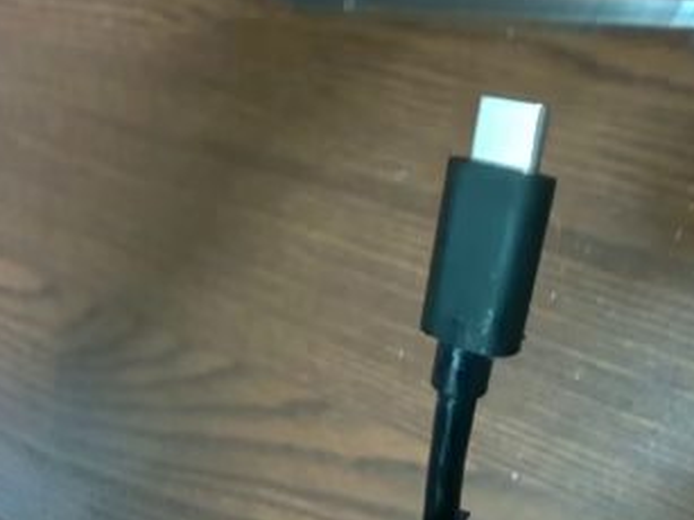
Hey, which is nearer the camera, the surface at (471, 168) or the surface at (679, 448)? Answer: The closer one is the surface at (471, 168).
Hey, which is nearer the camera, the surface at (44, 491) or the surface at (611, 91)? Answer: The closer one is the surface at (611, 91).
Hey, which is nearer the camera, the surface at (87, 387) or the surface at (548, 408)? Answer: The closer one is the surface at (548, 408).
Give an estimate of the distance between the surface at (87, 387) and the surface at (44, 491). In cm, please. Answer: Around 5.5 cm.
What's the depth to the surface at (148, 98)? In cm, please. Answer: It's 39.1 cm away.
